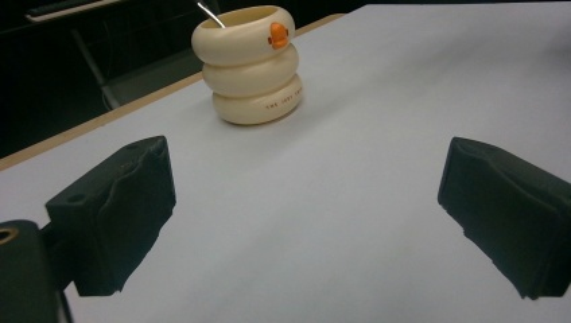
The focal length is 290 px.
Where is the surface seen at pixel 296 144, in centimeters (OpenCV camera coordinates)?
(1.2, -1.5, 26.9)

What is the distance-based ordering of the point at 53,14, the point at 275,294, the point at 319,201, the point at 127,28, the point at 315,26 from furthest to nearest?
the point at 127,28 → the point at 53,14 → the point at 315,26 → the point at 319,201 → the point at 275,294

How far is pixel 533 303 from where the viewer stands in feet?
0.435

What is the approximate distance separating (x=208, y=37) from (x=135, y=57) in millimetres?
1645

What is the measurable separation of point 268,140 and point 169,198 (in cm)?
19.5

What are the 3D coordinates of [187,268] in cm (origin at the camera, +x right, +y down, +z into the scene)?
(-6.0, 6.7, 18.0)

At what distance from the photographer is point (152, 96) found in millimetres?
485

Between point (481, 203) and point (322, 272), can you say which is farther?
point (322, 272)

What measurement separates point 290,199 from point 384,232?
6.9 cm

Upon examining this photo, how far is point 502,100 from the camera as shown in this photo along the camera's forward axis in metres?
0.271

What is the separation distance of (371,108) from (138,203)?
265mm

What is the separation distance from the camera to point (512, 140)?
0.224 meters

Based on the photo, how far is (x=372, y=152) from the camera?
241mm

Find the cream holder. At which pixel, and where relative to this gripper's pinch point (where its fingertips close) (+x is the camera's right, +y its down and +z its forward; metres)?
(248, 63), offset (-0.044, -0.096, 0.155)

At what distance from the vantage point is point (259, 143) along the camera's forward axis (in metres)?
0.282

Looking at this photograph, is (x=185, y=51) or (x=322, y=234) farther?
(x=185, y=51)

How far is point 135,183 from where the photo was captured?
0.250ft

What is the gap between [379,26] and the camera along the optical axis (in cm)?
53.0
